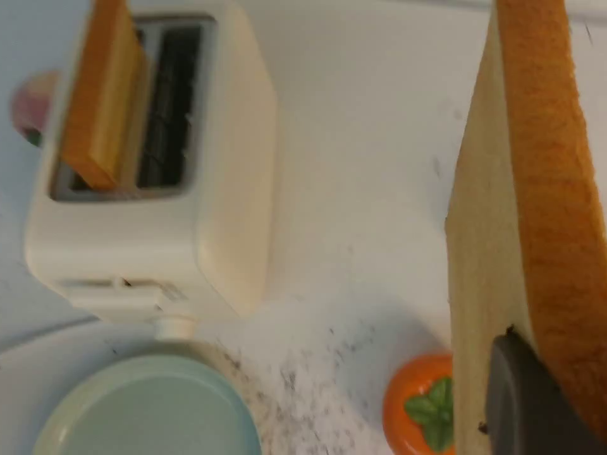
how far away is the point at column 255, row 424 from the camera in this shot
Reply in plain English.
About 17.9 inches.

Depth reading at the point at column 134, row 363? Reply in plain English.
It's roughly 19.6 inches from the lens.

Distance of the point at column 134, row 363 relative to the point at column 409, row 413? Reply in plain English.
The distance is about 9.4 inches.

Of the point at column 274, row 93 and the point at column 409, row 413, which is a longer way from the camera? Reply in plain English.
The point at column 274, row 93 sits farther back.

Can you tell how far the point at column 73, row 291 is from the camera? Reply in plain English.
That's 15.2 inches.

